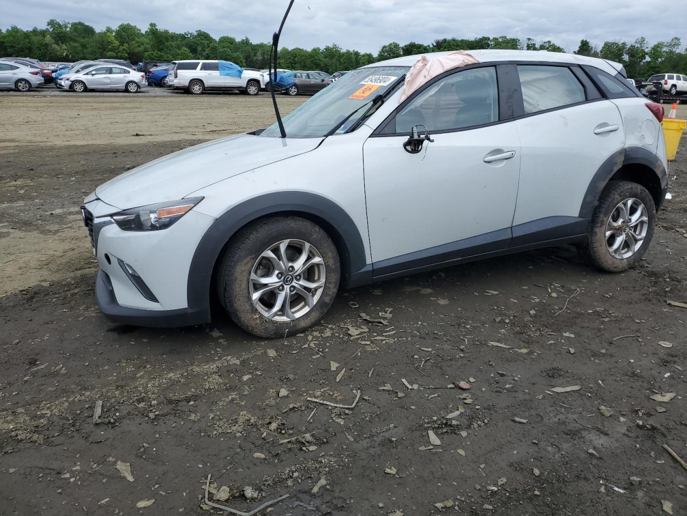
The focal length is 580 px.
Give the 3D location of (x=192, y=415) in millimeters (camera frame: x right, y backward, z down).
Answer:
(-764, -2957, 799)

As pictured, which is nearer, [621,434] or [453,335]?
[621,434]

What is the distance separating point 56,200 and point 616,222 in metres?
6.33

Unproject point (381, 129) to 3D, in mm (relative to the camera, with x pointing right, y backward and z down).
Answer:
(248, -3762, -826)

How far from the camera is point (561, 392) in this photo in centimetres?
315

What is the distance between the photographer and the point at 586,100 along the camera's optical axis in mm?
4445

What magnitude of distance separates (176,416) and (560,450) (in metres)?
1.87

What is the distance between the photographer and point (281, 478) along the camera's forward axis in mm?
2516

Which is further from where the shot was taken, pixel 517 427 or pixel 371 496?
pixel 517 427

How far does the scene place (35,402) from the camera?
3.07 metres

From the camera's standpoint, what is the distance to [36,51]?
79312 mm

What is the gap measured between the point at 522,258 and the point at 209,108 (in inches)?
672

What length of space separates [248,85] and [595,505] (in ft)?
93.9

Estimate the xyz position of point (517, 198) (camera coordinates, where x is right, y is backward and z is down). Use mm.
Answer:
(1237, -4152, -422)

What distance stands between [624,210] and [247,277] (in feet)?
10.2

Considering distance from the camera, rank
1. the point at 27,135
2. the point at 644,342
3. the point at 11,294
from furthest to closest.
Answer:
the point at 27,135 → the point at 11,294 → the point at 644,342

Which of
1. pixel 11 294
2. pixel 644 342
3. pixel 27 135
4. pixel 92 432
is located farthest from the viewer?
pixel 27 135

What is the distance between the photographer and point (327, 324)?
3.93m

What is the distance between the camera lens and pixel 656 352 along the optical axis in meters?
3.59

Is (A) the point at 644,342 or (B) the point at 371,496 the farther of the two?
(A) the point at 644,342

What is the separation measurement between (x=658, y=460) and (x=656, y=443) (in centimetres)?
14

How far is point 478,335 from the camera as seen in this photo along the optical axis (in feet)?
12.4

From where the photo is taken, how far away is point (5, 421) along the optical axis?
2918mm
